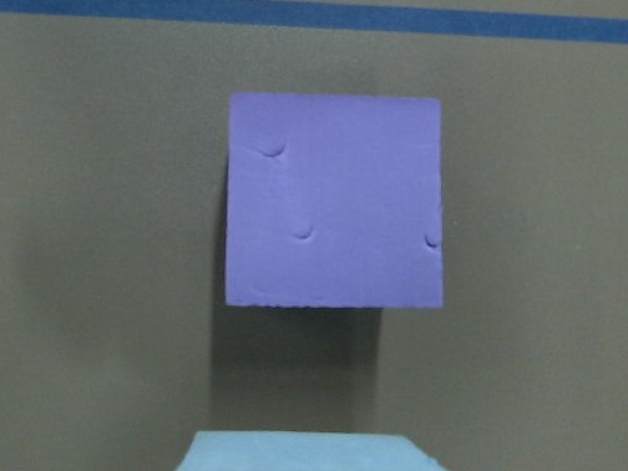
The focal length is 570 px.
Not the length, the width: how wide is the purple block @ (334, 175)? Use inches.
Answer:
It's about 2.4 inches across.
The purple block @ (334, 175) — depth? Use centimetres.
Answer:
I'd say 16.2 centimetres.
